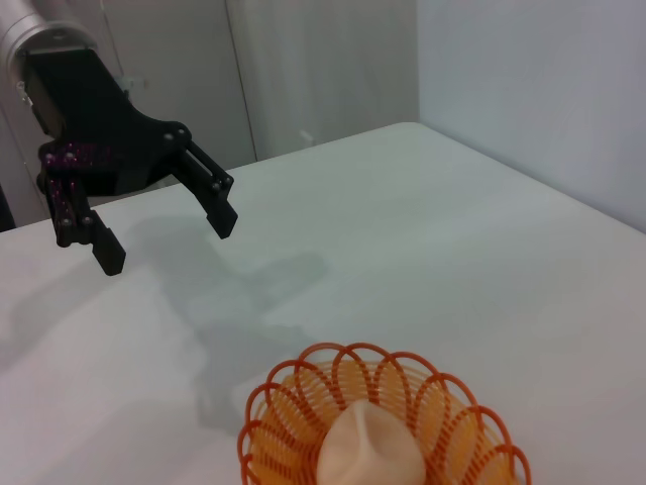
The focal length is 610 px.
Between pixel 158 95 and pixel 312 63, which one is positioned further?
pixel 158 95

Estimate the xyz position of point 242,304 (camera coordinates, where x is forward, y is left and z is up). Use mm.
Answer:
(538, 77, -53)

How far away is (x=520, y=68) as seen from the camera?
657 millimetres

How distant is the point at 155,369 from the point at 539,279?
0.329 meters

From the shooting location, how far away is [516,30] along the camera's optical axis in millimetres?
645

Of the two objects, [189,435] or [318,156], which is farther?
[318,156]

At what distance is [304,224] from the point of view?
25.66 inches

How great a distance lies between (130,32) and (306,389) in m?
1.579

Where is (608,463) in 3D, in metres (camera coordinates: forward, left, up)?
(0.370, -0.167, -0.131)

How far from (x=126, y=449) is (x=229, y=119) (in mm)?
1633

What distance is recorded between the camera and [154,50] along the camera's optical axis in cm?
175.2

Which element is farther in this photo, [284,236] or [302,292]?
[284,236]

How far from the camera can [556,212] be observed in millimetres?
628

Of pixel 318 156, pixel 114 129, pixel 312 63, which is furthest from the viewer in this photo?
pixel 312 63

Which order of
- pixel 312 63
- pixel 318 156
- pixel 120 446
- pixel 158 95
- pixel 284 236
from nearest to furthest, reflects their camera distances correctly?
pixel 120 446 < pixel 284 236 < pixel 318 156 < pixel 312 63 < pixel 158 95

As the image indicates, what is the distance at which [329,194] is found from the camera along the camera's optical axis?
0.708 metres

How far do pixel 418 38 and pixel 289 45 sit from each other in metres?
0.708

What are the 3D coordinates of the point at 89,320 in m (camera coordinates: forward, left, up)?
(0.538, 0.210, -0.066)

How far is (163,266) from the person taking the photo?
23.75 inches

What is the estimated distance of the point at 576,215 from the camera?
619mm

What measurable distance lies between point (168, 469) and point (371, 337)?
0.179 meters

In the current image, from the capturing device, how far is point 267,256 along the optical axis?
0.604m

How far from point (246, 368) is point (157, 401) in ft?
0.223
